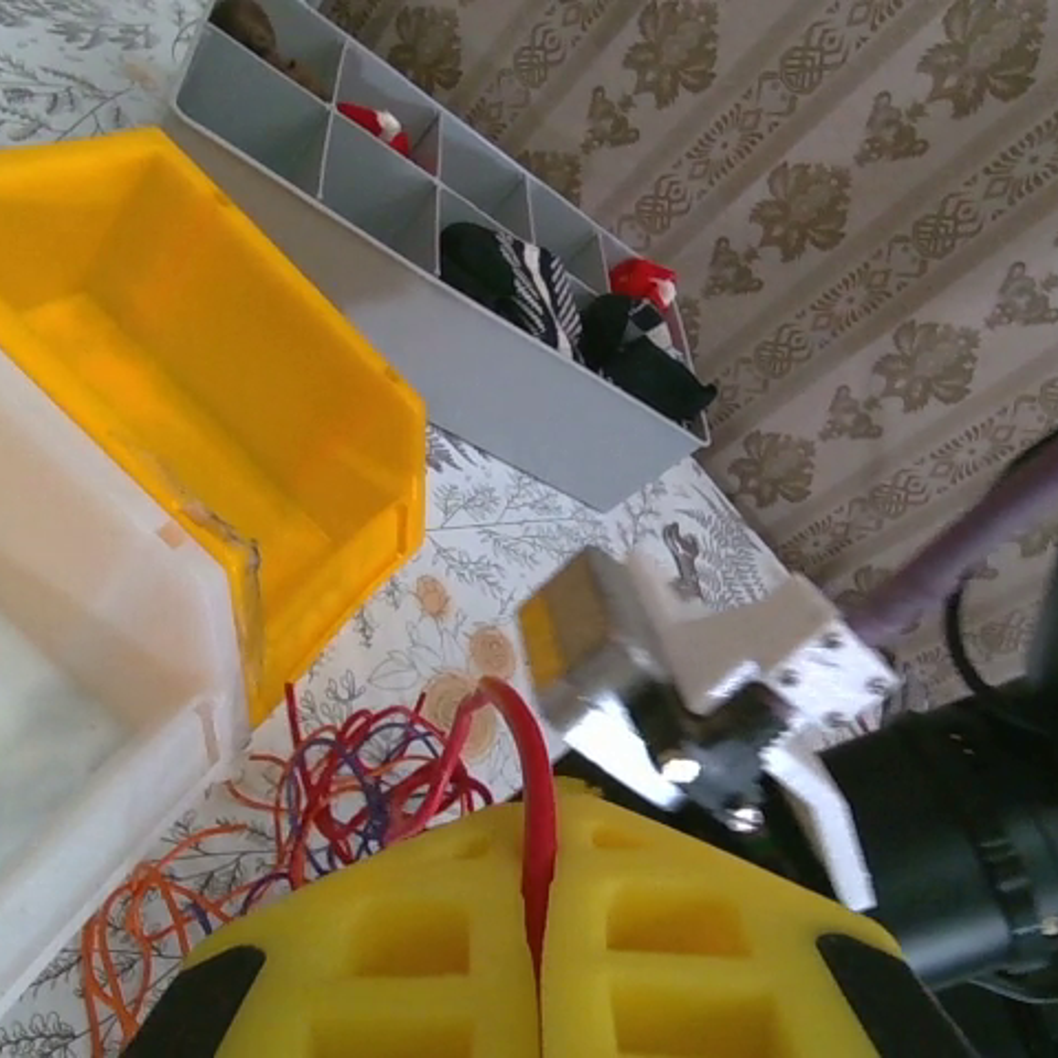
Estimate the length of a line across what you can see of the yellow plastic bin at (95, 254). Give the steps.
True size: about 18.0 cm
Edges: (17, 148), (364, 596)
Size in the image = sqrt((364 - 17)^2 + (596 - 148)^2) = 567 px
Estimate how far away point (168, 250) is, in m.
0.324
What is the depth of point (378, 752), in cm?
32.7
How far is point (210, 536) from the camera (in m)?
0.231
